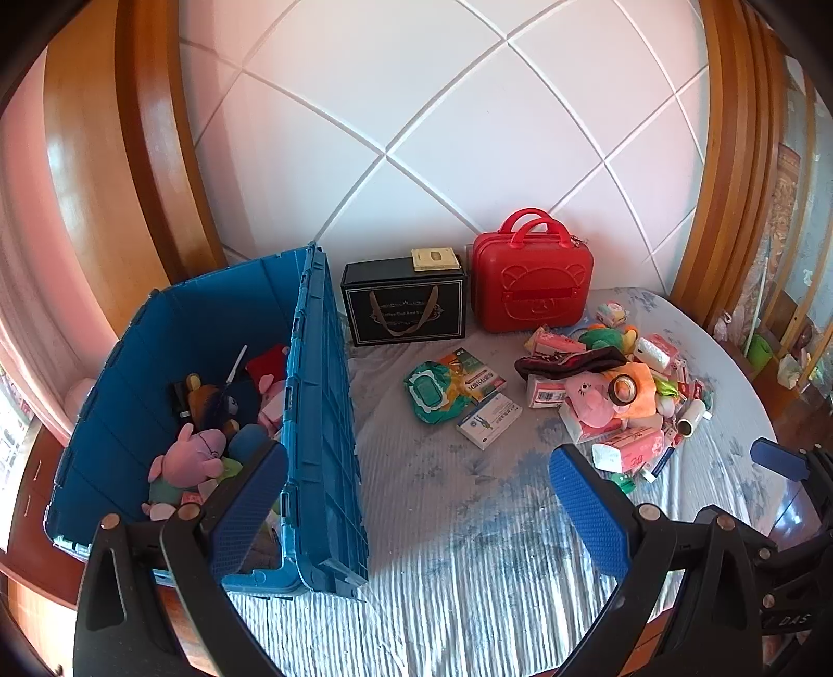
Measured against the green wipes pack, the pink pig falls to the left in the image.
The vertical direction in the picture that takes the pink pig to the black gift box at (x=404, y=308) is up.
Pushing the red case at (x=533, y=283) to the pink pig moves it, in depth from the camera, closer
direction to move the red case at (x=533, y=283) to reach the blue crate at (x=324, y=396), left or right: left
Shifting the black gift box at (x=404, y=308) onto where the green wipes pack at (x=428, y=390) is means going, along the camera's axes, 2.1in right, 7.0in down and 3.3in back.
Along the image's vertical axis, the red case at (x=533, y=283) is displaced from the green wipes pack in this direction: up.
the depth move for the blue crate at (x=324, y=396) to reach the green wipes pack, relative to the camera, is farther
